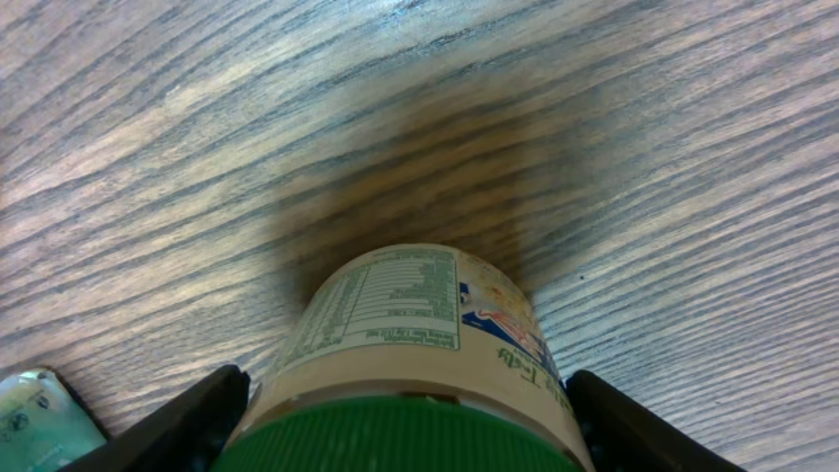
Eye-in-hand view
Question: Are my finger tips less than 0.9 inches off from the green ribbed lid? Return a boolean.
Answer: False

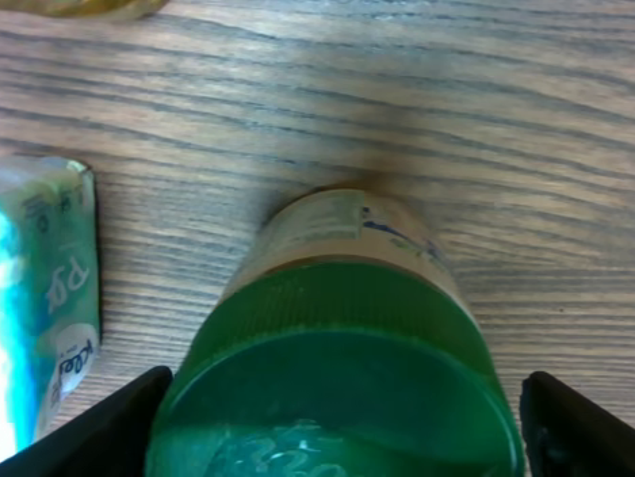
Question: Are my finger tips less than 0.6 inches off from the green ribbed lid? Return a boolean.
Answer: False

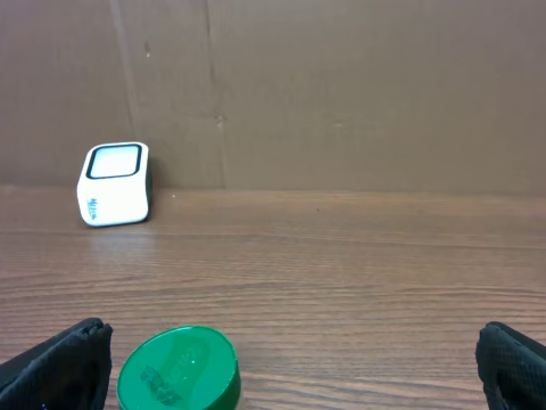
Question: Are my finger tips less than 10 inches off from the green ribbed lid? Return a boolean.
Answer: True

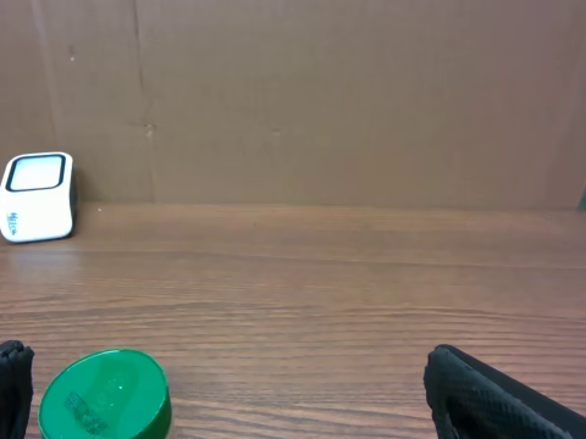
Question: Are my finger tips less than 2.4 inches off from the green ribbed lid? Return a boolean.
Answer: False

